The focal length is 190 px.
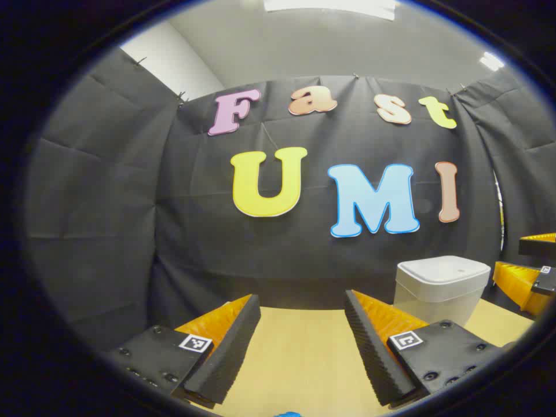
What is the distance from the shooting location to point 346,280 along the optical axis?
69.8 cm

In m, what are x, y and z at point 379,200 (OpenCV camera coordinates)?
(0.394, -0.041, 0.647)

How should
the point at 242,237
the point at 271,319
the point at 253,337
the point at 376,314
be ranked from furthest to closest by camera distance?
1. the point at 242,237
2. the point at 271,319
3. the point at 253,337
4. the point at 376,314

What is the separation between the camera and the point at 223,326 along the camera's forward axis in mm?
78

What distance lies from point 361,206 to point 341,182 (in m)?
0.131

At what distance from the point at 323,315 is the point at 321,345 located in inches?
8.10

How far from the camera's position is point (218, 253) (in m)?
0.801

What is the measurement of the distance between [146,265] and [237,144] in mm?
870

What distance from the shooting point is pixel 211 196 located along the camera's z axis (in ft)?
2.739

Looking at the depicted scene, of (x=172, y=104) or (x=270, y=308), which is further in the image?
(x=172, y=104)

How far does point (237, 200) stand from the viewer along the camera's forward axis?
79.0 cm

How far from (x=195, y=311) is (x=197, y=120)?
4.056 feet

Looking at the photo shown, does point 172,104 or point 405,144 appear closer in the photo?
point 405,144

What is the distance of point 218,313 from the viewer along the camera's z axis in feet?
0.306

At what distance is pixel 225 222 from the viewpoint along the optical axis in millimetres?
807

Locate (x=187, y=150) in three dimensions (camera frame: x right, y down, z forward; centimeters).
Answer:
(-50.1, -36.1, 89.1)

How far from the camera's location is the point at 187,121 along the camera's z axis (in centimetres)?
91.9

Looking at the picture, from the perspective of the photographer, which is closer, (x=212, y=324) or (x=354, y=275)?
(x=212, y=324)

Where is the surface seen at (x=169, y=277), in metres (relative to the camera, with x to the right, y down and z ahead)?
(-0.618, 0.420, 0.848)

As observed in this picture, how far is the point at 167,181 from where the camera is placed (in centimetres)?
89.2

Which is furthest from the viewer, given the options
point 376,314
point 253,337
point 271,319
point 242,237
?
point 242,237

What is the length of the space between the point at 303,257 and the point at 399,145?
0.692 m

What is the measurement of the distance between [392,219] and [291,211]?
1.357 ft
